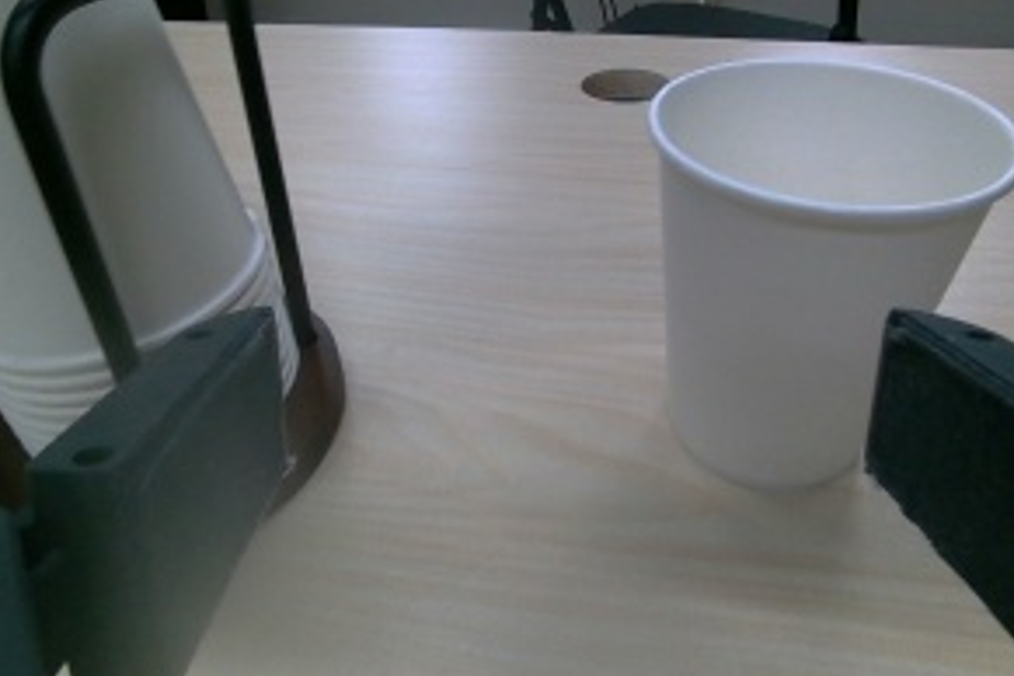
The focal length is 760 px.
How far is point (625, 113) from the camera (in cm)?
38.5
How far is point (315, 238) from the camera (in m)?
0.30
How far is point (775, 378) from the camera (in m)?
0.17
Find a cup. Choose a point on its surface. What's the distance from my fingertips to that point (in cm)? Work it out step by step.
Where the fingertips would meet: pixel (570, 343), depth ≈ 11.2 cm
Cup: pixel (824, 270), depth ≈ 14.4 cm
Forward = object depth − fingertip depth = 14.4 − 11.2 = 3.2 cm
Right of the fingertips ≈ 5.1 cm
Down from the fingertips ≈ -1.2 cm
Distance = √(forward² + right² + down²) = √(3.2² + 5.1² + (-1.2)²) = 6.1 cm
